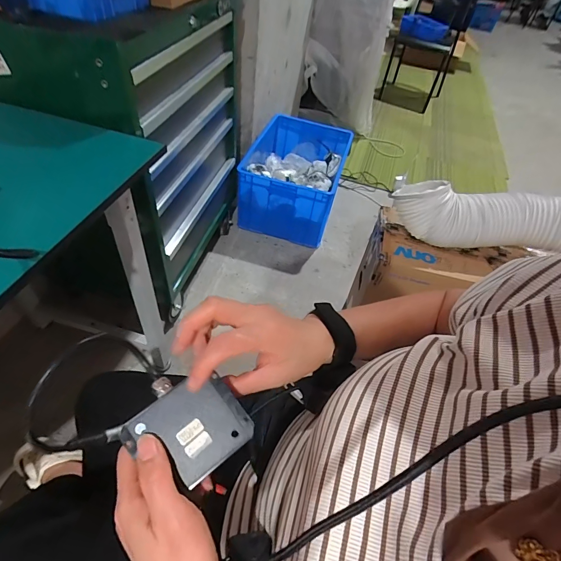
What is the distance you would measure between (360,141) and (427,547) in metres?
2.49

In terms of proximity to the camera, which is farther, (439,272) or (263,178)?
(263,178)

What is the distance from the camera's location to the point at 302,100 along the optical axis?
101.35 inches

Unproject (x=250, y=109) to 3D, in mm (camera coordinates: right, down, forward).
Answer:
(-135, -761, 1575)

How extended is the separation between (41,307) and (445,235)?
1.20 metres

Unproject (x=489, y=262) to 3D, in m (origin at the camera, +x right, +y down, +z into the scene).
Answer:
(0.588, -0.050, 0.997)

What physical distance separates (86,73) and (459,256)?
3.190 feet

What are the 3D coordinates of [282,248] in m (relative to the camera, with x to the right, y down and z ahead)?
(0.007, -0.144, 1.608)

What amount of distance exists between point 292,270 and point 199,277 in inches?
15.51

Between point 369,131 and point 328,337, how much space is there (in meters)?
2.47

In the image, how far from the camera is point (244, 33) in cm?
133.1

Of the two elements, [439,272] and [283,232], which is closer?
[439,272]

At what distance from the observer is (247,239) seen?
1655mm

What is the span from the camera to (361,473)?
0.733ft

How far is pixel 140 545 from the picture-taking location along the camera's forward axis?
23.1 centimetres

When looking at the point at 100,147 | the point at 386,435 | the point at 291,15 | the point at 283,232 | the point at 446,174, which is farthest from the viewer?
the point at 446,174

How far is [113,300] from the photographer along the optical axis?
1291mm

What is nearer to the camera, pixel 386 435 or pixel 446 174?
pixel 386 435

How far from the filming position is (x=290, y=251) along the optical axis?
5.252ft

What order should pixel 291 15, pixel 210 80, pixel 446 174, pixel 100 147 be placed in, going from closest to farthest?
pixel 100 147 < pixel 210 80 < pixel 291 15 < pixel 446 174

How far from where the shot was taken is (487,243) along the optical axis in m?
0.97

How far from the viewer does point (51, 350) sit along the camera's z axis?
1211mm

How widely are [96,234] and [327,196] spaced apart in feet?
2.85
